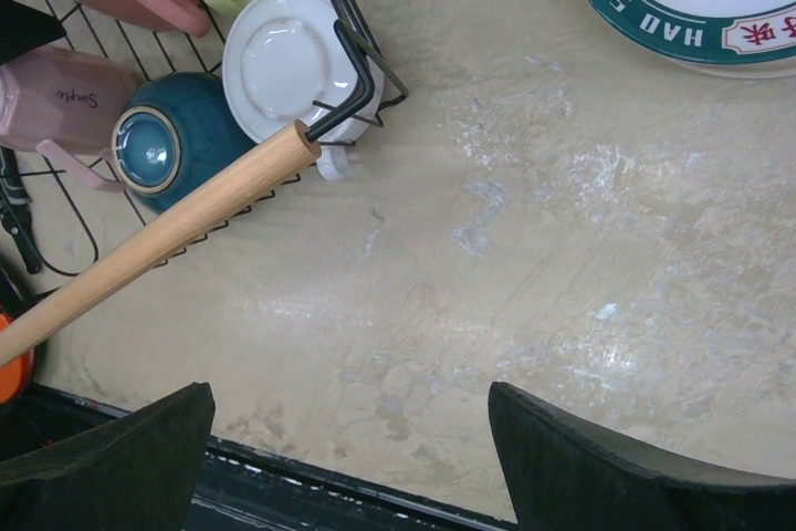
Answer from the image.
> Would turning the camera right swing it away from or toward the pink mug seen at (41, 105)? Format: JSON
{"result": "away from"}
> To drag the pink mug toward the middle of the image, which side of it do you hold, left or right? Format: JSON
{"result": "right"}
